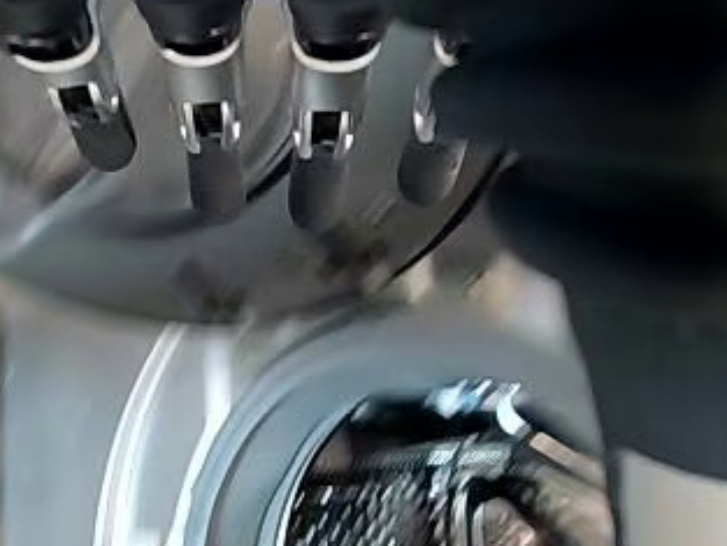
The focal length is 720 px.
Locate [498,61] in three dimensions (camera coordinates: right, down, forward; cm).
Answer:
(1.1, -1.7, 6.5)

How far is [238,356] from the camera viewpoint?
41.6cm

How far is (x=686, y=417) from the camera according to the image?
63mm

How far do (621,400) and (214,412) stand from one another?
0.380m

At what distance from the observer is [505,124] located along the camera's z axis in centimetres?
6.7

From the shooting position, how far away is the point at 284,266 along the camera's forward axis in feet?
1.206

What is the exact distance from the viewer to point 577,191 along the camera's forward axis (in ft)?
0.208

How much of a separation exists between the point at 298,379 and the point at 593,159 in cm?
34.7

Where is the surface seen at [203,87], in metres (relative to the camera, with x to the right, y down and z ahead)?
(-0.037, -0.042, 0.167)

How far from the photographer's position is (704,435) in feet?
0.206

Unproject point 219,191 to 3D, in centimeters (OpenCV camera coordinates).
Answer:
(-4.1, -2.3, 20.7)

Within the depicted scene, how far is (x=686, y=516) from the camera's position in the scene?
67mm

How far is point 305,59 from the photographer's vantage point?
0.155 metres

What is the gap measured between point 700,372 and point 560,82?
0.084ft

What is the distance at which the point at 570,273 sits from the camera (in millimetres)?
66
